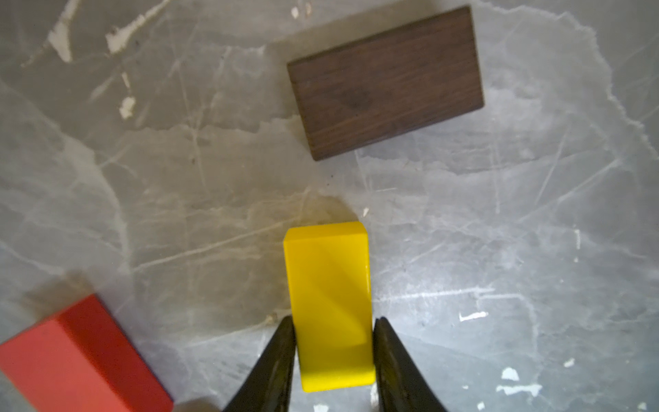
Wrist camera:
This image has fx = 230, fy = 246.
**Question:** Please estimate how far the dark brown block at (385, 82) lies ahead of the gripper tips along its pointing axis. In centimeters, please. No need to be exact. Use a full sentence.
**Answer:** The dark brown block at (385, 82) lies ahead of the gripper tips, along the gripper axis, by 2 cm.

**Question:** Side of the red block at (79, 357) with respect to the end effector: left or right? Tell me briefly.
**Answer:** The red block at (79, 357) lies to the gripper's left.

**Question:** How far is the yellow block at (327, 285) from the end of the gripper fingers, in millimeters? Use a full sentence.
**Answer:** The straight-line distance between the gripper tips and the yellow block at (327, 285) is 24 mm.

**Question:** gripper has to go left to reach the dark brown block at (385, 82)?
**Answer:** No

